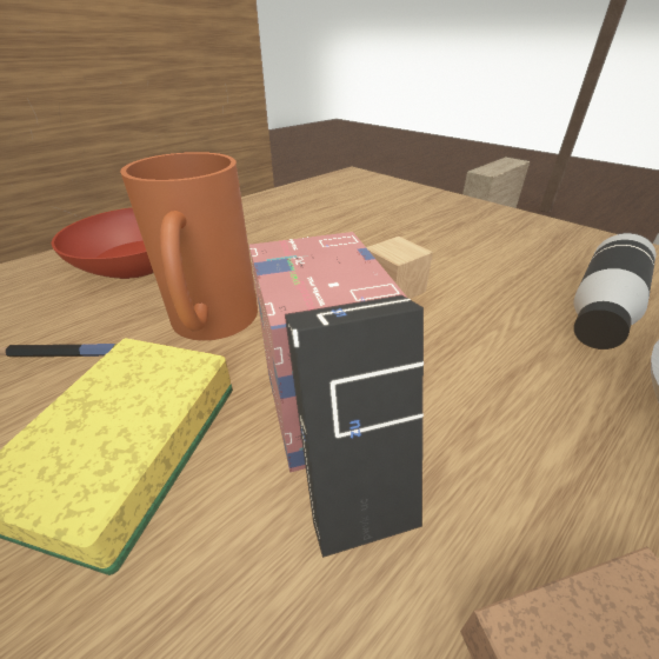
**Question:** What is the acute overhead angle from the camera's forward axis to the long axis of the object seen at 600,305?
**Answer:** Approximately 38 degrees.

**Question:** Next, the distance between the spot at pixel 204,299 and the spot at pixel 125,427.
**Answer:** Approximately 102 mm.

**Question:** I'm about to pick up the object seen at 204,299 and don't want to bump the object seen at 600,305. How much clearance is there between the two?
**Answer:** Approximately 228 mm.

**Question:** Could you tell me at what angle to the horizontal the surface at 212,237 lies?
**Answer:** Approximately 90 degrees.

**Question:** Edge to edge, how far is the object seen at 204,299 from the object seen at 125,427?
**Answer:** Approximately 13 mm.

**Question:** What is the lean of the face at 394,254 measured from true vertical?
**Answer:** Approximately 89 degrees.

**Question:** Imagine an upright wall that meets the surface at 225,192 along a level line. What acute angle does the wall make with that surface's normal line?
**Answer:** Approximately 90 degrees.

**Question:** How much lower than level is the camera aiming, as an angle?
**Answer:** Approximately 38 degrees.

